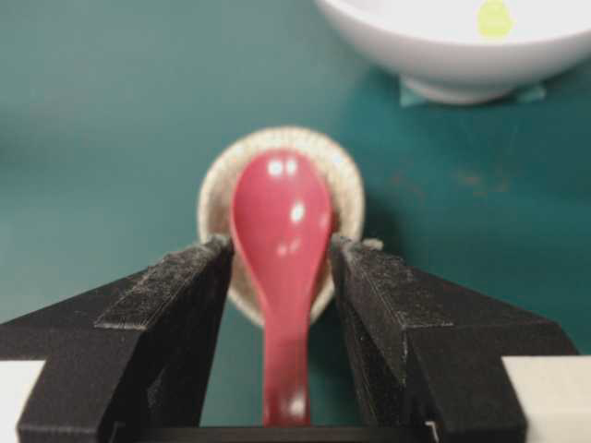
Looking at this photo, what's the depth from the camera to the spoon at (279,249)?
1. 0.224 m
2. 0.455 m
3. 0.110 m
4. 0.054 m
1
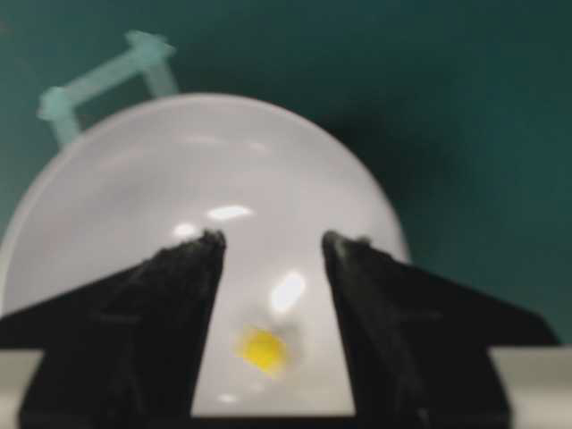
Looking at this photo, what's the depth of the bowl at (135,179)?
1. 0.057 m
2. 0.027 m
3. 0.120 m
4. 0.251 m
4
